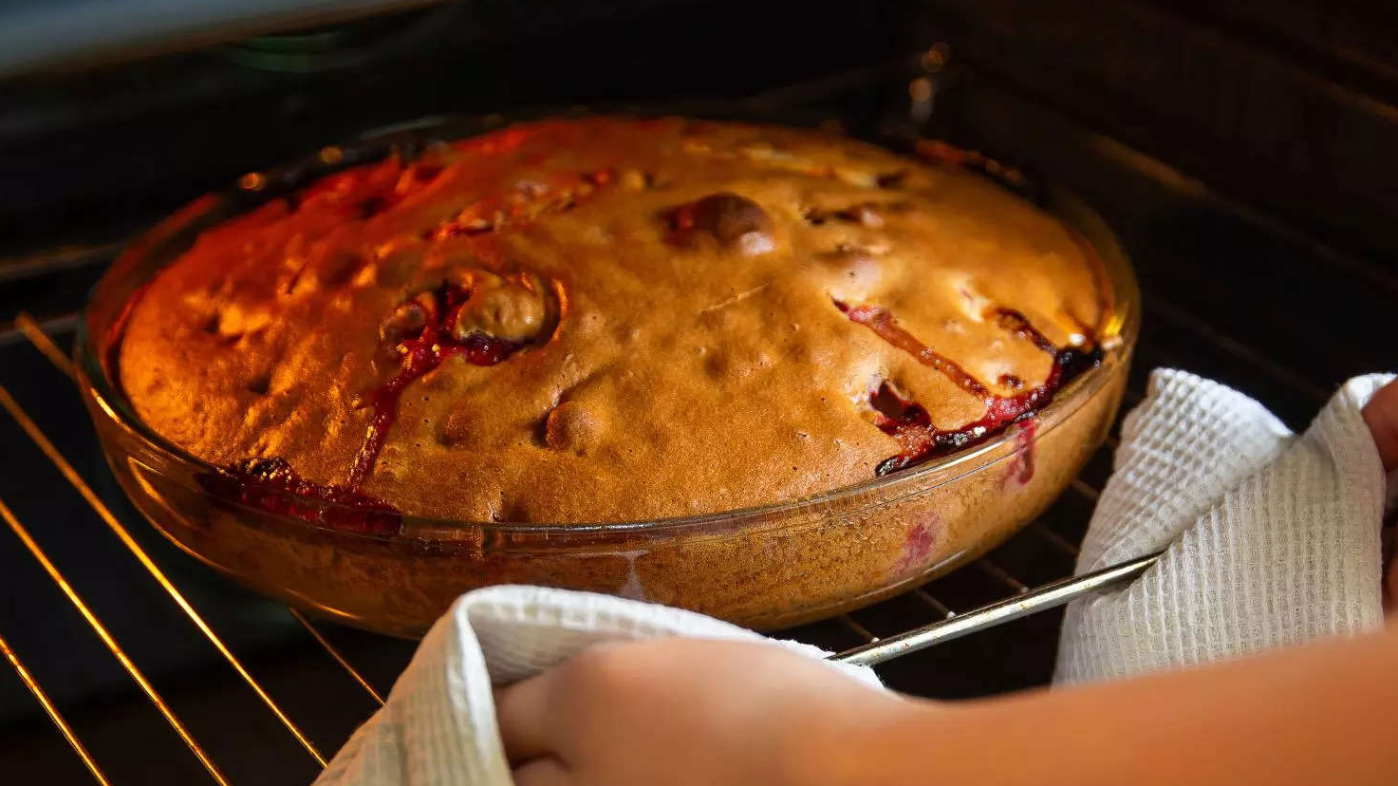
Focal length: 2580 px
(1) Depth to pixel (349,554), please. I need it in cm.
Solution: About 65.3 centimetres.
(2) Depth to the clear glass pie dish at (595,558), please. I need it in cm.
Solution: About 63.8 centimetres.
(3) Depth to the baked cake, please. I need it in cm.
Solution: About 70.3 centimetres.
